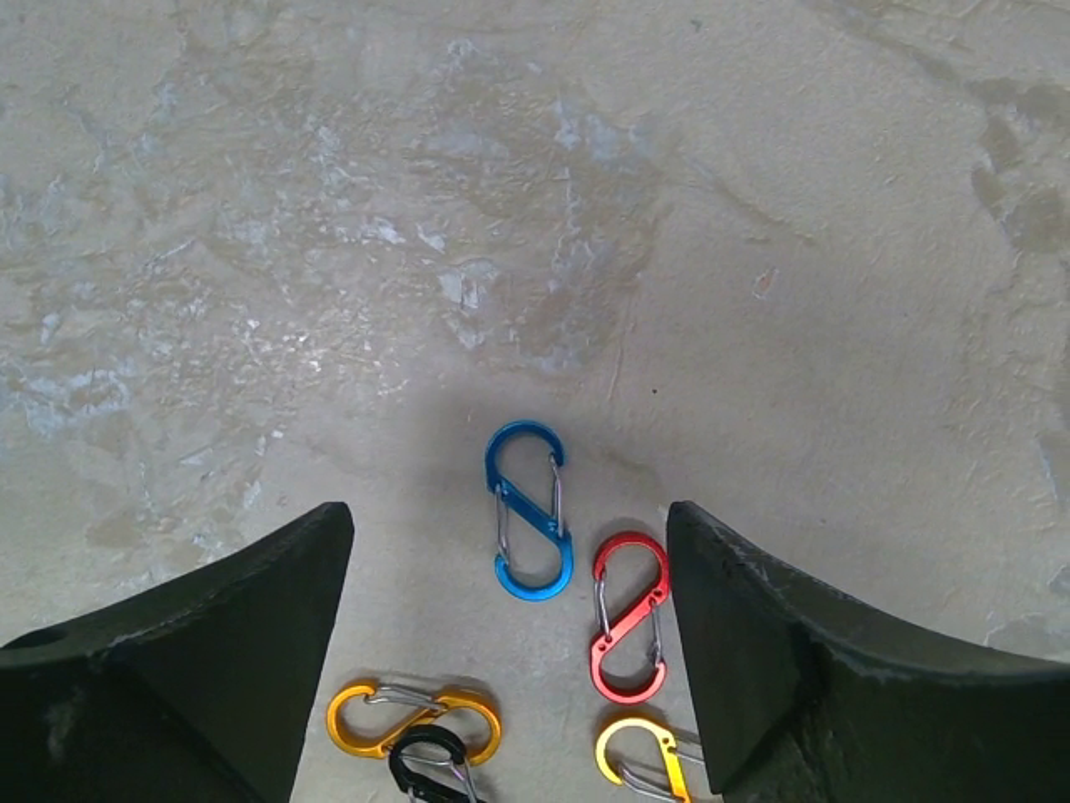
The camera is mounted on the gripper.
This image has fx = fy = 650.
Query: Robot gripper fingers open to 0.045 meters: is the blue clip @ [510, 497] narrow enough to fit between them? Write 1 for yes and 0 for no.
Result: 1
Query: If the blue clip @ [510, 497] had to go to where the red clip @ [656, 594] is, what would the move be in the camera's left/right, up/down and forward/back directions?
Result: 0.042 meters to the right, 0.029 meters down, 0.004 meters forward
